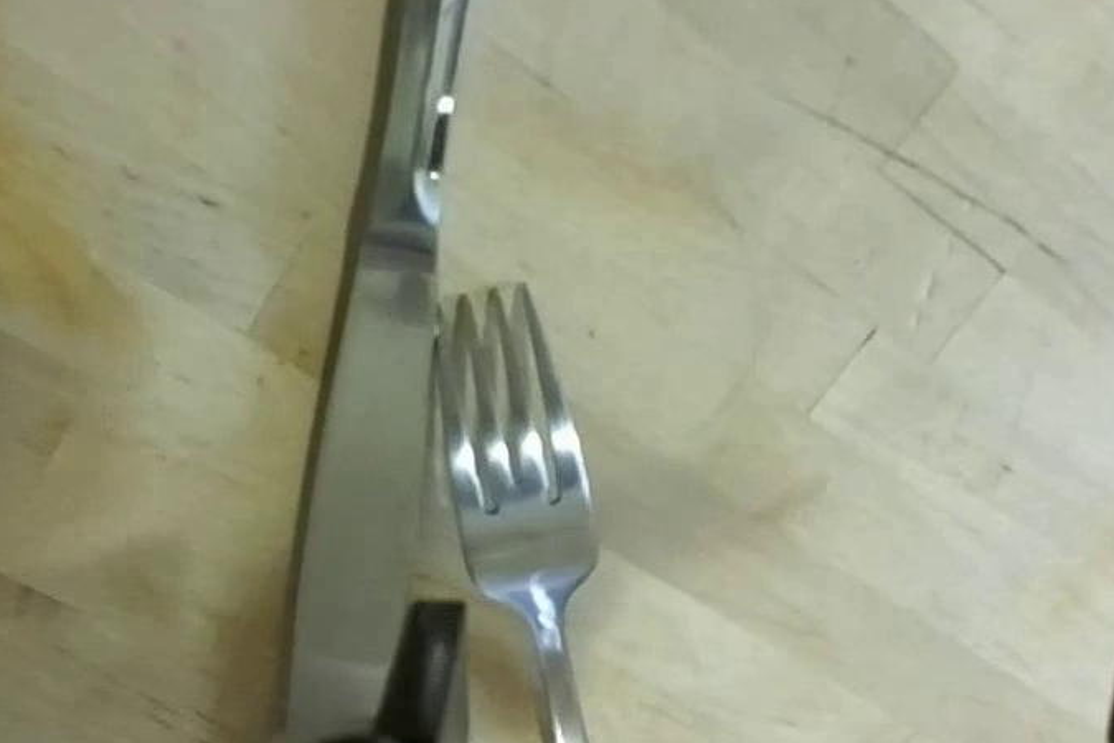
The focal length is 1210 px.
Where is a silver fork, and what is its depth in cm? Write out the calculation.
Location: (532, 534)
Opposite edges: (471, 583), (598, 556)
Apparent size = sqrt((598 - 471)^2 + (583 - 556)^2) = 130 px
Actual size ≈ 2.7 cm
Depth = focal length * actual size / apparent size = 1210 * 2.7 / 130 = 25.1 cm
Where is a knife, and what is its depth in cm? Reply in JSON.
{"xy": [368, 461], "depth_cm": 24.1}
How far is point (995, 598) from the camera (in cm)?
27.7
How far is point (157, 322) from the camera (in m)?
0.228
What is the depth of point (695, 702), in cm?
27.9
